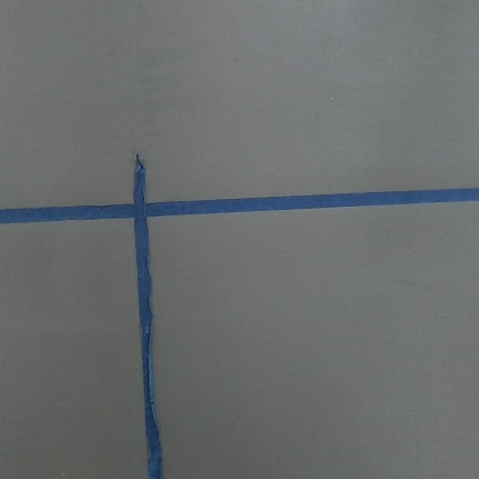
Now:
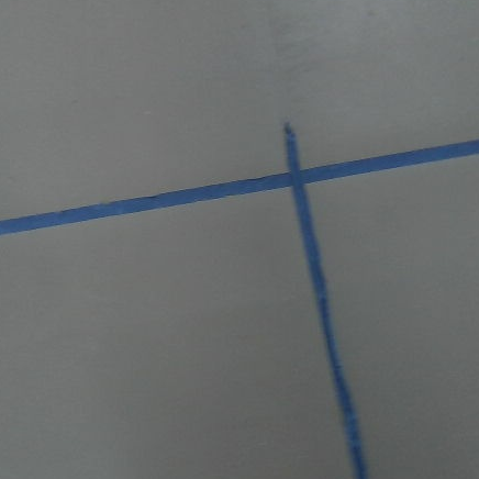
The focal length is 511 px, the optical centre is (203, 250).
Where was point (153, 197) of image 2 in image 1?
out of view
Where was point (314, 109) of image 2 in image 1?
[168, 145]
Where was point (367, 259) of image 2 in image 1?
[197, 299]
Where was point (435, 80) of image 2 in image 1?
[288, 133]
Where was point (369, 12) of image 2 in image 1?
[235, 58]
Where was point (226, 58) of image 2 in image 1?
[89, 82]
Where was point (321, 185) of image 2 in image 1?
[163, 220]
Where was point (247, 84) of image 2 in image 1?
[106, 110]
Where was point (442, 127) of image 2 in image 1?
[287, 180]
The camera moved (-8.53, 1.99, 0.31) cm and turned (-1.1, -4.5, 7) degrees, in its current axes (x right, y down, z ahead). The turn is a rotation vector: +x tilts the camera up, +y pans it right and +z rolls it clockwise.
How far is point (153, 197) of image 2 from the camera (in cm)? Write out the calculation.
Same point in image 1: out of view, so can't triangulate
Depth by eye ≈ 36.3 cm
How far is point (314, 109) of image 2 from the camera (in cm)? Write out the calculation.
Same point in image 1: (168, 145)
Lens distortion: small
Corrected for the turn = (168, 145) rotated by (1.1, 4.5, -7) degrees = (195, 138)
Disparity in x = 195 − 314 = -119 px
Pixels from centre = 195 − 203 = -8 px
Depth = (focal length × move right − pixels from centre × move ahead) / disparity = (511 × (-8.53) − (-8) × 0.31) / (-119) = (-4358.83 − (-2.48)) / (-119) = -4356.35 / (-119) = 36.6 cm
